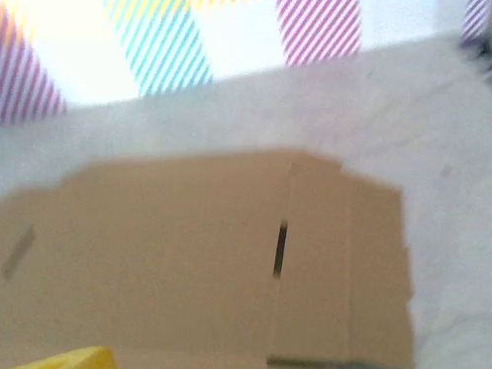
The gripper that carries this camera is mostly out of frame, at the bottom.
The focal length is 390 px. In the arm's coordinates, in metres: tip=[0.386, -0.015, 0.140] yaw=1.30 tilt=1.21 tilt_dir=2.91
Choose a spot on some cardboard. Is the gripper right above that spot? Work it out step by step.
Cardboard: at (234, 277)
Spot straight below the gripper: below the image
Gap right in the image ≈ -0.057 m
Gap up in the image ≈ 0.102 m
Image right, in the arm's axes = (cos(yaw), sin(yaw)) = (cos(1.30), sin(1.30)) = (0.267, 0.964)
Image up, in the arm's axes = (-sin(yaw), cos(yaw)) = (-0.964, 0.267)
Move = gap right × image right + gap up × image up = -0.057 × (0.267, 0.964) + 0.102 × (-0.964, 0.267) = (-0.114, -0.028) m
New position = tip + move = (0.386, -0.015) + (-0.114, -0.028) = (0.272, -0.043) m
Distance to move = √((-0.114)² + (-0.028)²) = 0.117 m
Lined up (within 0.02 m)? 0.117 ≥ 0.02, so no
